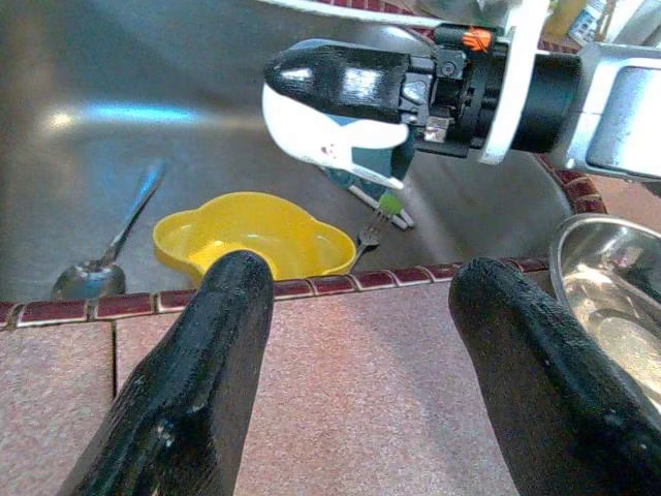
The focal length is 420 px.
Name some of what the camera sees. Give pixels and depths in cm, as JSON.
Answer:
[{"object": "yellow dish", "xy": [253, 233], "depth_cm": 31.9}]

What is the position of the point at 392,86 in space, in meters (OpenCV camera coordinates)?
(0.026, -0.071, 0.183)

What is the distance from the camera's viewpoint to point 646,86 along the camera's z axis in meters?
0.178

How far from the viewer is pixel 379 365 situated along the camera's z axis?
0.517 feet

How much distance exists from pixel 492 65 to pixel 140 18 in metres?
0.308

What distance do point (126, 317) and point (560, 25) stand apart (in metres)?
0.683

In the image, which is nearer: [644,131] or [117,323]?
[117,323]

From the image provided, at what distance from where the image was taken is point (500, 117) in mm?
191

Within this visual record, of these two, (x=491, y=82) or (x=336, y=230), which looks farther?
(x=336, y=230)

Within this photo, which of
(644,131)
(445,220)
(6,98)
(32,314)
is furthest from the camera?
(445,220)

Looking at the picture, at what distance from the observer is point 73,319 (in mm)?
133

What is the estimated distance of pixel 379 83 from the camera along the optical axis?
18.3 centimetres

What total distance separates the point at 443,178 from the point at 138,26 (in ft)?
1.028

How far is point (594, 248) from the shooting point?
22.3cm

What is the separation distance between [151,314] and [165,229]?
0.518 feet

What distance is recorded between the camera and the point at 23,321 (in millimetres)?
128

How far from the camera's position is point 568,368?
2.58 inches

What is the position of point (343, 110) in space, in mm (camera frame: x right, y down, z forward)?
(4, -63, 192)
